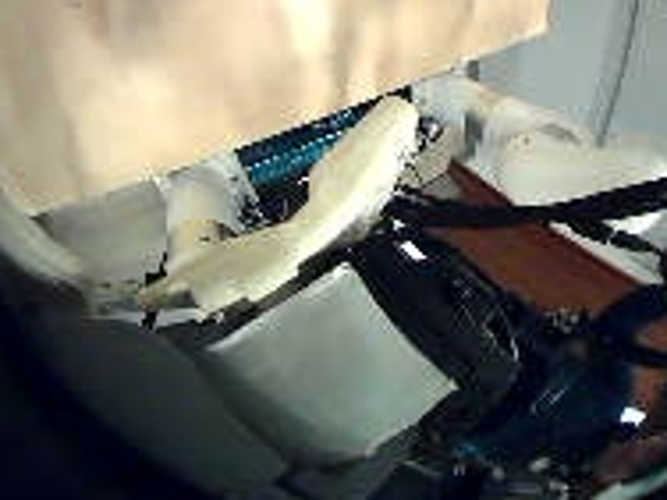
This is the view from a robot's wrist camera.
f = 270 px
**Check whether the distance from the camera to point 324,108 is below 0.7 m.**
Yes.

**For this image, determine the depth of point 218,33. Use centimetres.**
23.1 cm.

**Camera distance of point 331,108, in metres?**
0.348 m.

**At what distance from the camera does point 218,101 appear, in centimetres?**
29.6 cm.

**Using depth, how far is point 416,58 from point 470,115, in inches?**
5.1 in.

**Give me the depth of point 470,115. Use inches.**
14.1 in.

